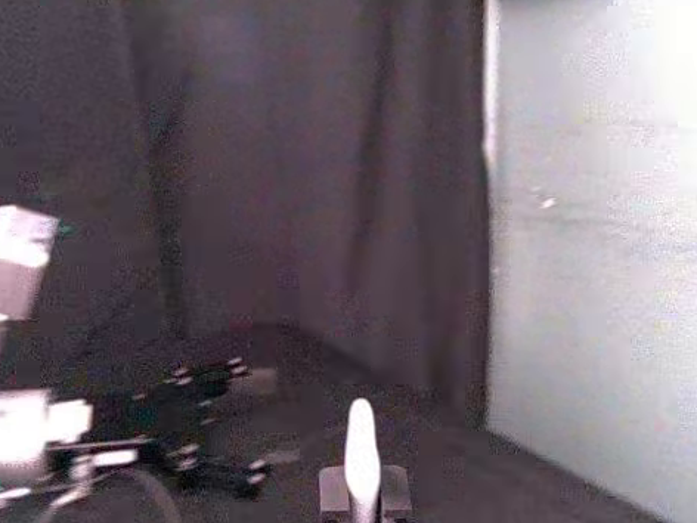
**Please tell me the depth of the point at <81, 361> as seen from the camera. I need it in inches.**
Around 30.2 in.

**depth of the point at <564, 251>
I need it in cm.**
Approximately 81.4 cm.

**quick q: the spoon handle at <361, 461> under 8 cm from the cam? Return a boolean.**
False

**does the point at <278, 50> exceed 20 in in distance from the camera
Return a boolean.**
True

